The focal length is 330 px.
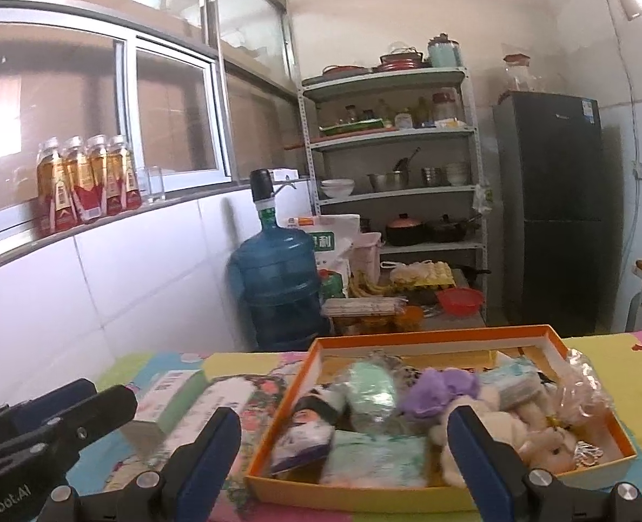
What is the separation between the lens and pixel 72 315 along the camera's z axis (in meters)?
0.48

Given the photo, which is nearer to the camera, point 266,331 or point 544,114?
point 266,331

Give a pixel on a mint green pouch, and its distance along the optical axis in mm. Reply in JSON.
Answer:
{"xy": [375, 393], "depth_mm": 243}

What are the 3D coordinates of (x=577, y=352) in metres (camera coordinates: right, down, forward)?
(0.214, 0.066, 0.209)

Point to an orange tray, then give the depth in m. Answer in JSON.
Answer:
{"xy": [594, 477], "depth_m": 0.132}

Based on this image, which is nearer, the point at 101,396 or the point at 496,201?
the point at 101,396

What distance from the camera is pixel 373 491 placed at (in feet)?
0.57

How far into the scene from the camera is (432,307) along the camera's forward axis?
3.954 feet

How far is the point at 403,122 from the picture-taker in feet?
6.47

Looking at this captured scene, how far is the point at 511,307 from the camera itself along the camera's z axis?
1849 mm

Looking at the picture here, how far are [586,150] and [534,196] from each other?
44.5 cm

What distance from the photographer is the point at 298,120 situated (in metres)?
2.24

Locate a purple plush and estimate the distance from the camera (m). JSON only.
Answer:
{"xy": [439, 390], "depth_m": 0.206}

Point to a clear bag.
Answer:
(586, 382)

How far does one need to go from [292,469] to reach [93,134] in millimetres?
861

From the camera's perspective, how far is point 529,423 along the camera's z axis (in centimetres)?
19.4

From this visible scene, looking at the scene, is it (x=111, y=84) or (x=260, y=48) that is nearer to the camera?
(x=111, y=84)

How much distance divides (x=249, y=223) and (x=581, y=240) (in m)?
1.73

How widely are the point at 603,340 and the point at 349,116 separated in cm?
209.7

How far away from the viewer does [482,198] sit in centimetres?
168.8

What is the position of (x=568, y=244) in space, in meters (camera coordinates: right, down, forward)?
(1.368, -0.158, 1.486)

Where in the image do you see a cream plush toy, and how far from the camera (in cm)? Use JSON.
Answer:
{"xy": [518, 434], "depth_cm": 16.0}
